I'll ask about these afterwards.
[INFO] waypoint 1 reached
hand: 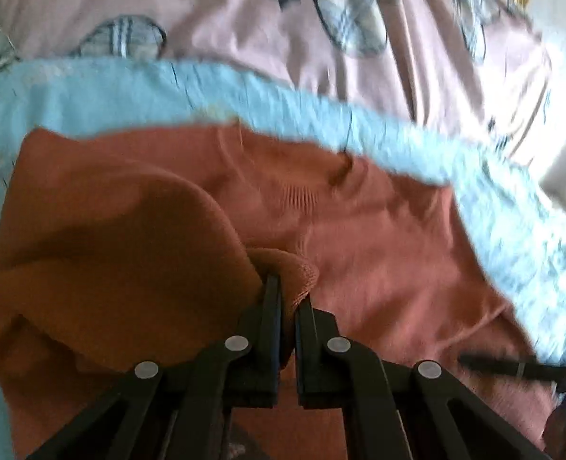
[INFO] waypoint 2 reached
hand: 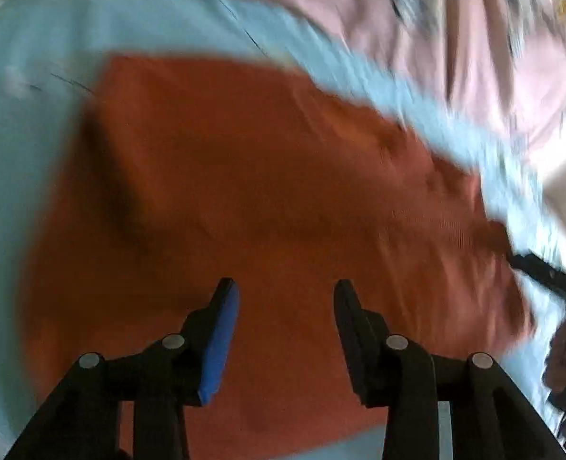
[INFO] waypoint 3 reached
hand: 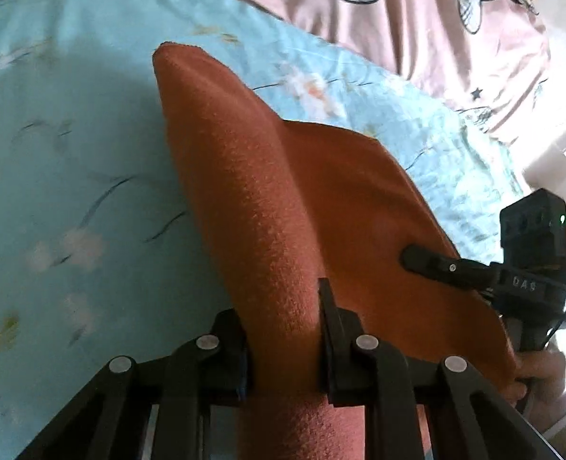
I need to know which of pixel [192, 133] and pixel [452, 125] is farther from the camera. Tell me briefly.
I'd go with pixel [452, 125].

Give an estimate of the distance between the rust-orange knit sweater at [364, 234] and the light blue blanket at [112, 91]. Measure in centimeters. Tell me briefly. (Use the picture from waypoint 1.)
approx 34.2 centimeters

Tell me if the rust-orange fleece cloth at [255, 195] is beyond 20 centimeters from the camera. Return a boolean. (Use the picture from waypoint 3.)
false

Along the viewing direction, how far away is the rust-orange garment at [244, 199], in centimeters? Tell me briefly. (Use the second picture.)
Roughly 18.5 centimeters.

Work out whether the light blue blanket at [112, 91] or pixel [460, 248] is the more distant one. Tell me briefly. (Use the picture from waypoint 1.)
Farther: pixel [460, 248]

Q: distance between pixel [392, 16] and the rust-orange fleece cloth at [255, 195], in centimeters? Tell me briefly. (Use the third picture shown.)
approx 48.8 centimeters

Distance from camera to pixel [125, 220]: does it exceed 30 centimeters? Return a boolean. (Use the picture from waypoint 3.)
false

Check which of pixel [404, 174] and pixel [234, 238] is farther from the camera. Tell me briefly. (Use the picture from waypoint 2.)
The farther one is pixel [404, 174].

